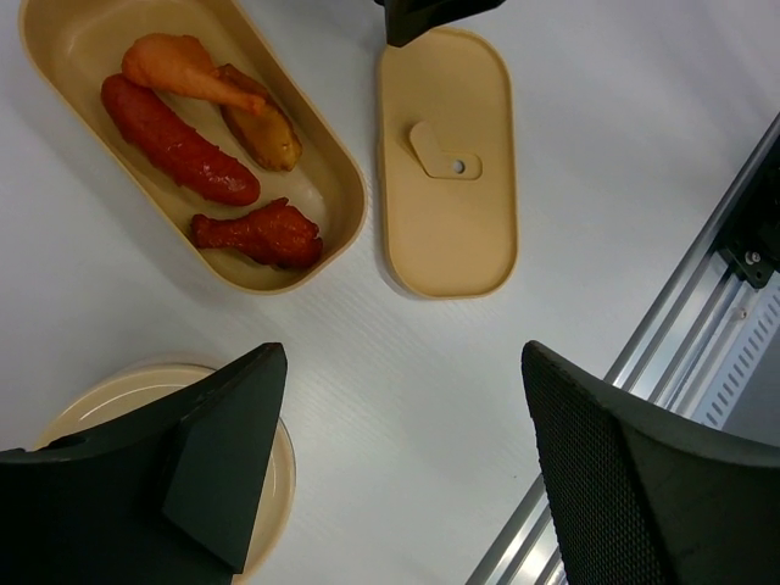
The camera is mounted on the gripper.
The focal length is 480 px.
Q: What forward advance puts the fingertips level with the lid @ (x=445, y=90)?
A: 24.3 centimetres
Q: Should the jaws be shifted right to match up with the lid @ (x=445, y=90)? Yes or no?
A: yes
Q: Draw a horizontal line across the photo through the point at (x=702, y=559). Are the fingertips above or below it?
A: above
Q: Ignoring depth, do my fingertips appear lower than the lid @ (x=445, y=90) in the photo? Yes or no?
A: yes
